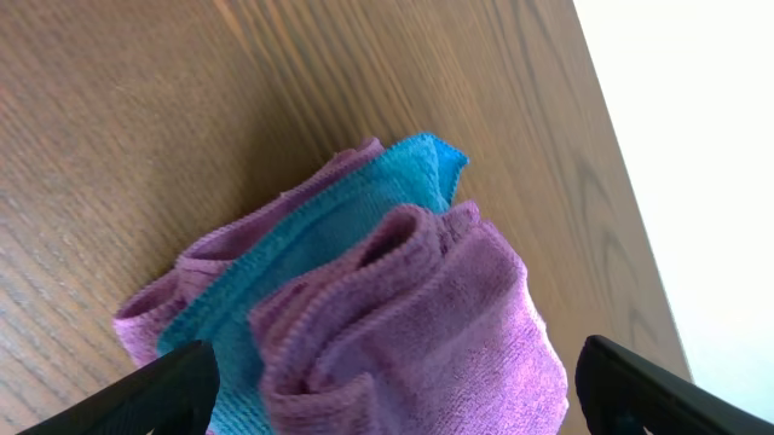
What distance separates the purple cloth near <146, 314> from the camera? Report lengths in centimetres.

14.0 cm

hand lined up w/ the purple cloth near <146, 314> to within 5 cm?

No

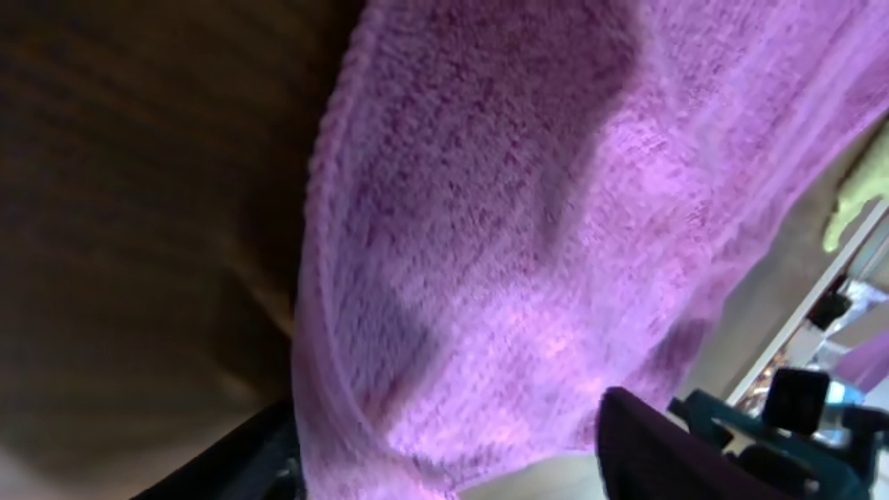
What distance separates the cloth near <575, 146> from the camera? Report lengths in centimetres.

10.6 cm

